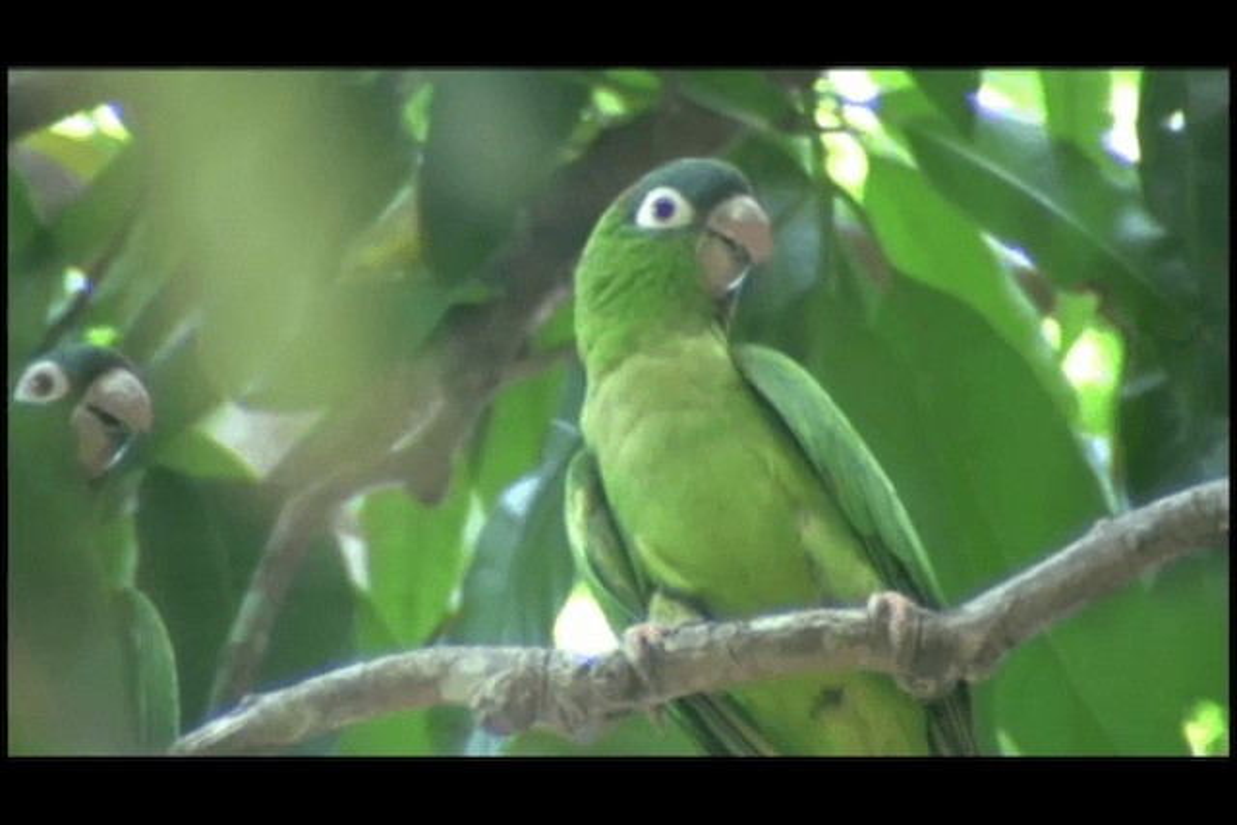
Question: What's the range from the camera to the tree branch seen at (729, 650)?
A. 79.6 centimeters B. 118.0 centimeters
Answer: A

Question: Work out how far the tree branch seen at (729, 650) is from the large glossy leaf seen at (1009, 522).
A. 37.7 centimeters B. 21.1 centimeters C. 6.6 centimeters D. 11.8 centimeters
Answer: D

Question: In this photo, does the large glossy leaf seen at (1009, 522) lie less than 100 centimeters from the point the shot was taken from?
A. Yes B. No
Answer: A

